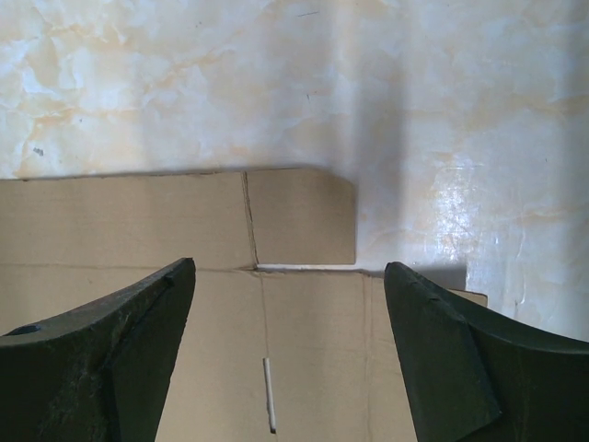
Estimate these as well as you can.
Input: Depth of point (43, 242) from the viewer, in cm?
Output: 24.2 centimetres
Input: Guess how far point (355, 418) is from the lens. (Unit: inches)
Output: 9.1 inches
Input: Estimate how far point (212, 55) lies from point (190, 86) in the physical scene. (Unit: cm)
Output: 2.0 centimetres
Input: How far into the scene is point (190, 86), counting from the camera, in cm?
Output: 19.5 centimetres
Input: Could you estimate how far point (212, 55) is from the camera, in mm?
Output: 189 millimetres
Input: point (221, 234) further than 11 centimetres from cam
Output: yes
